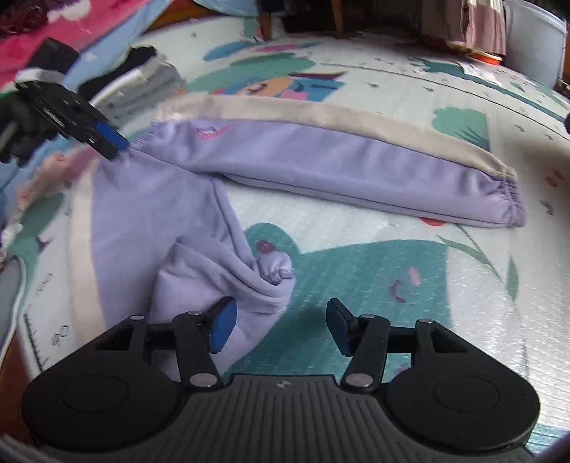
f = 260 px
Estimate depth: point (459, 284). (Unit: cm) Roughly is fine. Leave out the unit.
16
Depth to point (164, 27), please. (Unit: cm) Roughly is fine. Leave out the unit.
62
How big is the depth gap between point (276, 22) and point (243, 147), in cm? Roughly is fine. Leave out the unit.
67
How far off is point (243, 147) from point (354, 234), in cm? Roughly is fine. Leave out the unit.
17
